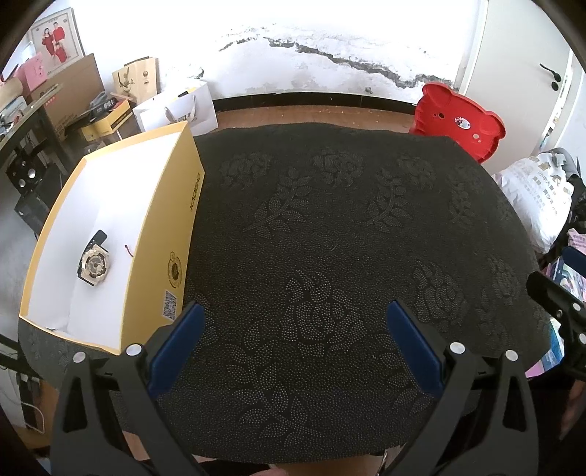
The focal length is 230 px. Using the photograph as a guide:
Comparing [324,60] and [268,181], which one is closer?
[268,181]

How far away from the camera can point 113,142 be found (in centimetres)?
91.0

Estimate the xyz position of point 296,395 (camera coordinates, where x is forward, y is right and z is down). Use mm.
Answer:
(190, 3, 161)

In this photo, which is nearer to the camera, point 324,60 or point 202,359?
point 202,359

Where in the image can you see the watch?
(92, 264)

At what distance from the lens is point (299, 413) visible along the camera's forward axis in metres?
0.18

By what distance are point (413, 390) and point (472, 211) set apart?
33.3 cm

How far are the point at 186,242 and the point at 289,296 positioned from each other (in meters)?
0.15

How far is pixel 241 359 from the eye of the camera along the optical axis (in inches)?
8.27

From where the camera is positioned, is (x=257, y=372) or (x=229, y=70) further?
(x=229, y=70)

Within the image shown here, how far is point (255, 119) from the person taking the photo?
131.5 cm

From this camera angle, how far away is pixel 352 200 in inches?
12.94

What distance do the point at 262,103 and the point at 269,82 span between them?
0.17 m

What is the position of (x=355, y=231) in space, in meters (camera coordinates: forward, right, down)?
(0.298, 0.085, -0.010)

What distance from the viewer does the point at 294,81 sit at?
1271 mm

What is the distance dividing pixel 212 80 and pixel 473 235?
164.3 centimetres

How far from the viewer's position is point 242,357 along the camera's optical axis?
0.693ft

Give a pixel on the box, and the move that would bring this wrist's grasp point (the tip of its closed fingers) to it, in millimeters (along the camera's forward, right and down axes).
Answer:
[161, 234], offset (71, -135, -39)

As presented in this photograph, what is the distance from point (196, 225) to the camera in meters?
0.30
